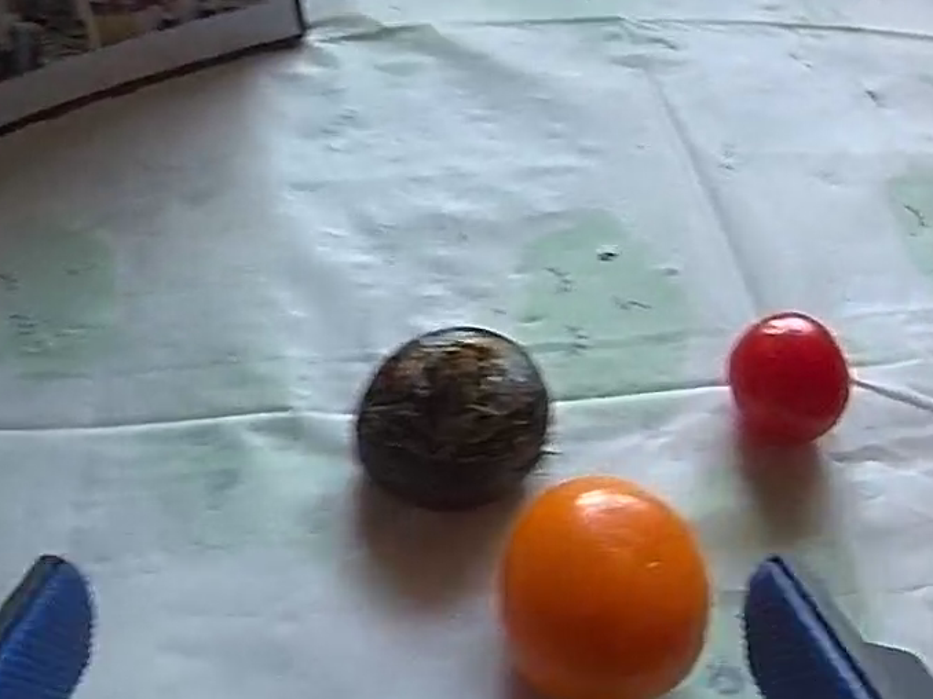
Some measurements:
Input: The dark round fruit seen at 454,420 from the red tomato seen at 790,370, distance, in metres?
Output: 0.073 metres
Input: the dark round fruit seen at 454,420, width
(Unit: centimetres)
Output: 3.9 centimetres
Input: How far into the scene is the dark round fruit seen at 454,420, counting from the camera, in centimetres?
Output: 16.4 centimetres
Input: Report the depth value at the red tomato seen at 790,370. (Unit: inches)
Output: 6.6 inches
